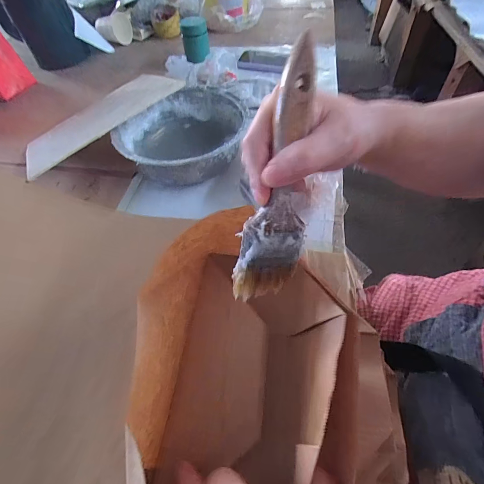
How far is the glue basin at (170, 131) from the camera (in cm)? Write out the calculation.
Edge pixels: (110, 136), (241, 136)
Physical size across the view ≈ 22.3 cm
Size in pixels = 241 - 110 = 131 px
Focal length ≈ 290 px
Distance from the camera = focal length * physical size / size in pixels = 290 * 22.3 / 131 = 49.4 cm
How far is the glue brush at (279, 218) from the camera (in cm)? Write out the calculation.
Edge pixels: (310, 32), (235, 298)
Physical size across the view ≈ 19.1 cm
Size in pixels = sqrt((310 - 235)^2 + (298 - 32)^2) = 276 px
Distance from the camera = focal length * physical size / size in pixels = 290 * 19.1 / 276 = 20.1 cm
